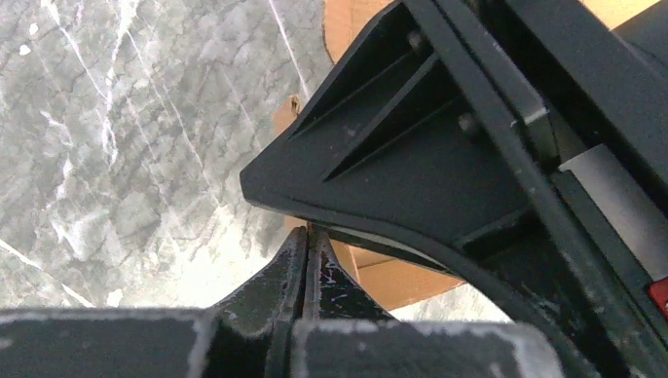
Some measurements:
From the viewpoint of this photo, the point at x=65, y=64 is 0.194 m away.
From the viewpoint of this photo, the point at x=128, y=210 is 0.205 m away.
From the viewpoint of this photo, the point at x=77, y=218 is 0.195 m away.
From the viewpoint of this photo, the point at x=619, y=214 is 0.076 m away.
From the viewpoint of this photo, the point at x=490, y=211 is 0.092 m away.
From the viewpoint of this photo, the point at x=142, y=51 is 0.209 m away.
